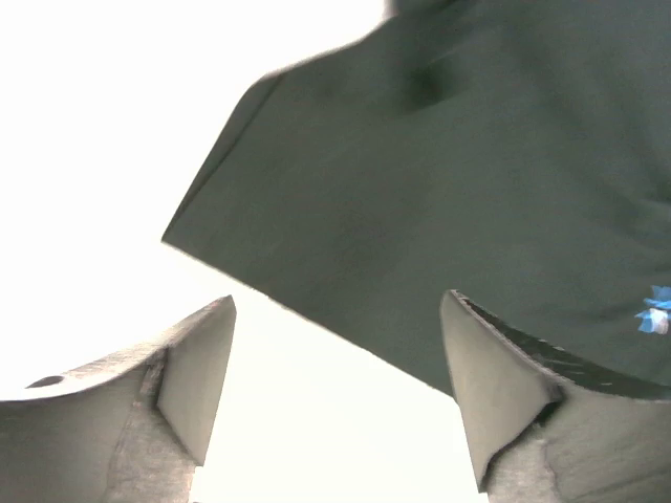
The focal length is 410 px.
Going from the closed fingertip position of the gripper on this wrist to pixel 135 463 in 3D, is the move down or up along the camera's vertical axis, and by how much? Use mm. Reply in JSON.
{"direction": "down", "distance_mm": 21}

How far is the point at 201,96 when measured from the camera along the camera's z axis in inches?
8.63

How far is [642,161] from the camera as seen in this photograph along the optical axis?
1.189 ft

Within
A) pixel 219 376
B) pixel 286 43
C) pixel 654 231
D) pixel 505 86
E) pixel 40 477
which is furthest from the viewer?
pixel 654 231

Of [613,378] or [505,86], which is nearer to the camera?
[613,378]

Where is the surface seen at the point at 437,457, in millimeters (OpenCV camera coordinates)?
(85, 179, 357)

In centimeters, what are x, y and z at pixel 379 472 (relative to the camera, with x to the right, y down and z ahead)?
(3.1, 18.0, 33.6)

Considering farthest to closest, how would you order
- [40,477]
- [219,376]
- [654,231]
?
[654,231], [219,376], [40,477]

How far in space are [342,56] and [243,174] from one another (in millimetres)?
91

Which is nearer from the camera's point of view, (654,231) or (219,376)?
(219,376)

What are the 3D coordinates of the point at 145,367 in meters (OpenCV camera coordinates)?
(-0.040, 0.023, 0.083)

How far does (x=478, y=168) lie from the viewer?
29.8 centimetres

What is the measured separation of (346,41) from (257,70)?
0.057 m

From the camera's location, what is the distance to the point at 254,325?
263mm

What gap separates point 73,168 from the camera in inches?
8.08

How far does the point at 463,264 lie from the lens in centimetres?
31.5

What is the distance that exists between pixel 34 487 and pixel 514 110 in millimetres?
325

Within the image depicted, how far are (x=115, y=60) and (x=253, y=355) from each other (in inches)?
7.25

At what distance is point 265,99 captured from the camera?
23.1 cm

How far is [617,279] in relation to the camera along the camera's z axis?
390mm

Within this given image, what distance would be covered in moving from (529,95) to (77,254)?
12.36 inches

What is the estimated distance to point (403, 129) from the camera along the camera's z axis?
0.879 ft

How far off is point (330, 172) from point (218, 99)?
77 mm

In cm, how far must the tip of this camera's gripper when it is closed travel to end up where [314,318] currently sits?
13.1

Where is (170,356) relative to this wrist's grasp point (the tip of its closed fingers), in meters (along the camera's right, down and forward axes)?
(-0.037, 0.005, -0.057)

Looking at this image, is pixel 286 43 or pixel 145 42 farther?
pixel 286 43

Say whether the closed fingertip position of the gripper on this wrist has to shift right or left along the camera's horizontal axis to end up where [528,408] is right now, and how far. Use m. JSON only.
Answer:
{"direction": "right", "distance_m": 0.038}
